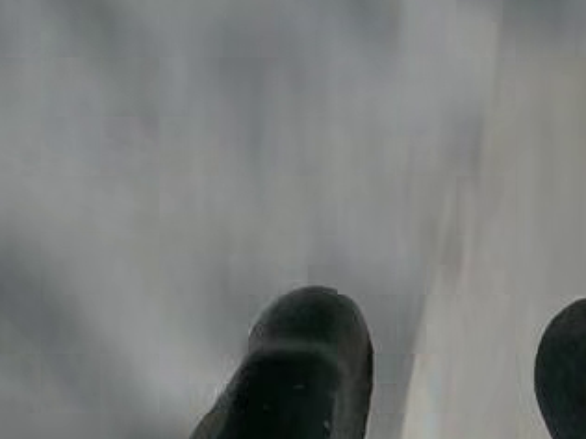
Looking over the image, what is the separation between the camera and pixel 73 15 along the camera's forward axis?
2.857 ft

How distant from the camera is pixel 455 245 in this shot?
2.415ft

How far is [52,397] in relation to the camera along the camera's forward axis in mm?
629

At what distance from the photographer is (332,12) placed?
2.764 ft

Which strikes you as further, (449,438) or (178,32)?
(178,32)

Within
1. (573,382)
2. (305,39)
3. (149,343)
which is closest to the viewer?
(573,382)

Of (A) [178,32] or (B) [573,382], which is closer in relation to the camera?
(B) [573,382]

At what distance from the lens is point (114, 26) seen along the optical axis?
0.858 metres

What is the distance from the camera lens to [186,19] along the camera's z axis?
0.850 meters

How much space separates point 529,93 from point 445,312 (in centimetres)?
28.2

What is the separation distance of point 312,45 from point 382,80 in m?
0.085

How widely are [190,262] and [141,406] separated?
5.23 inches

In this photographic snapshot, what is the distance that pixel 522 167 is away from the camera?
2.580 ft

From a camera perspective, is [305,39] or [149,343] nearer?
[149,343]

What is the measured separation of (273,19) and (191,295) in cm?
33.5

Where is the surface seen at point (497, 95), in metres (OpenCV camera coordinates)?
(0.225, -0.137, 0.815)

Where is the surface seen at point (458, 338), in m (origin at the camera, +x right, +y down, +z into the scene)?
(0.157, 0.112, 0.695)

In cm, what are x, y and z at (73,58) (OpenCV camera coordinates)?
(-22.8, -16.9, 85.1)

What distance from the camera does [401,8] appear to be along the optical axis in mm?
846

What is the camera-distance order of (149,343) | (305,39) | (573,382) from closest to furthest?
(573,382), (149,343), (305,39)

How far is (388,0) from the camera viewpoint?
84.9cm

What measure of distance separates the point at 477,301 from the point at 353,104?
24.5cm

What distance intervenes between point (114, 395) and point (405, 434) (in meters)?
0.248
